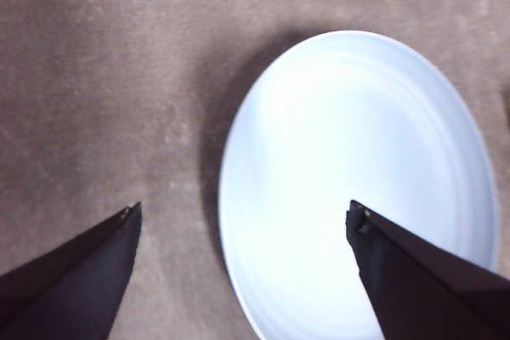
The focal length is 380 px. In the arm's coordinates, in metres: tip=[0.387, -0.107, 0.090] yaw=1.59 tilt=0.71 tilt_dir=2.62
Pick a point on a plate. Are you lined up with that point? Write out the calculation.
Plate: pixel (352, 187)
Where the gripper would land if it went straight down: (186, 220)
Error right in the picture ≈ 0.103 m
Error up in the picture ≈ 0.020 m
Picture right, in the arm's axes = (cos(yaw), sin(yaw)) = (cos(1.59), sin(1.59)) = (-0.019, 1.000)
Picture up, in the arm's axes = (-sin(yaw), cos(yaw)) = (-1.000, -0.019)
Move = error right × picture right + error up × picture up = 0.103 × (-0.019, 1.000) + 0.020 × (-1.000, -0.019) = (-0.022, 0.103) m
Target = tip + move = (0.387, -0.107) + (-0.022, 0.103) = (0.365, -0.004) m
Distance to move = √((-0.022)² + 0.103²) = 0.105 m
Lined up (within 0.02 m)? 0.105 ≥ 0.02, so no
